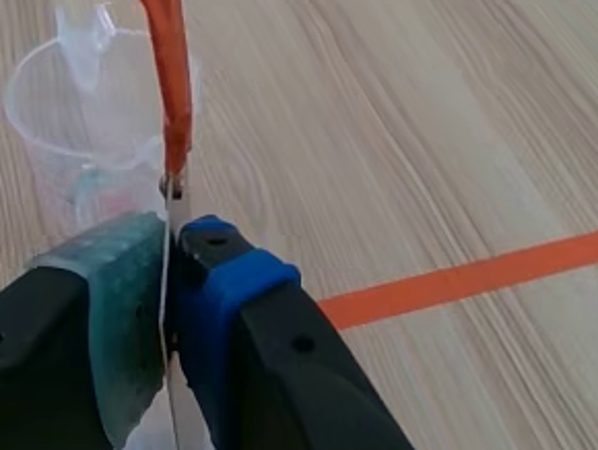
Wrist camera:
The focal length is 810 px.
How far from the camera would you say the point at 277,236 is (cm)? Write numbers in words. Forty-five centimetres
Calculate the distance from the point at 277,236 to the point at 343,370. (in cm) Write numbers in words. Thirty-six centimetres
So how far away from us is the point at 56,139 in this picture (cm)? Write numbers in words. Forty-two centimetres
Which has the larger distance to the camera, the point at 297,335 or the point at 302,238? The point at 302,238
